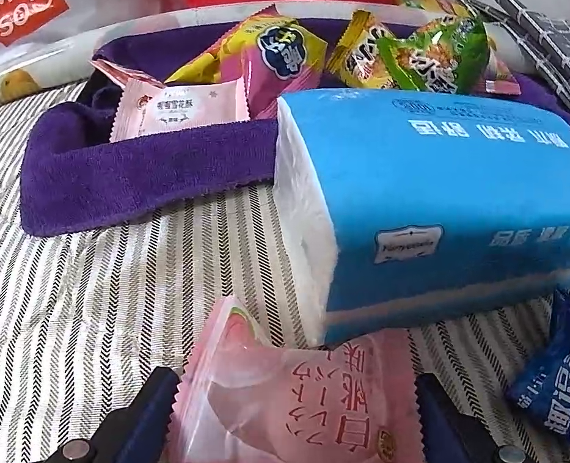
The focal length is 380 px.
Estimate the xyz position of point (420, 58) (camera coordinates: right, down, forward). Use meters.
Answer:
(0.081, -0.109, 0.203)

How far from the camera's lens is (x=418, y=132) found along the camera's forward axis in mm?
115

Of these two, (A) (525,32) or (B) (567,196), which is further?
(A) (525,32)

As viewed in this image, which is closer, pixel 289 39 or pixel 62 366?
pixel 62 366

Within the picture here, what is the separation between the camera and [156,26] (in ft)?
0.959

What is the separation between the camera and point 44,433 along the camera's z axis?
97 millimetres

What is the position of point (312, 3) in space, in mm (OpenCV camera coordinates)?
(24, -223, 316)

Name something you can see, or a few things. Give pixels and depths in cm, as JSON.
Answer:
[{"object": "purple towel", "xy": [140, 169], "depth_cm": 15.6}, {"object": "big blue tissue pack", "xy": [457, 204], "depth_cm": 9.5}, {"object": "pink snack packet", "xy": [305, 413], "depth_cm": 8.9}]

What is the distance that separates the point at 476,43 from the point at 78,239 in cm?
23.4

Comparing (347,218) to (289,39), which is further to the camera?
(289,39)

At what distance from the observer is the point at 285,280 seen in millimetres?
148

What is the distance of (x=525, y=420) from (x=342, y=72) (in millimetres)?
244

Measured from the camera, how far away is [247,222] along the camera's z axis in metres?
0.170

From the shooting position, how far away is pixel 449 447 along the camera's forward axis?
0.238 feet

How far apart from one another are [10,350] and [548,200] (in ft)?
0.686

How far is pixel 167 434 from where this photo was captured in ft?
0.292

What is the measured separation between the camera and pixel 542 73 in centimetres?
33.4

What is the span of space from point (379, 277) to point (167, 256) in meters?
0.095
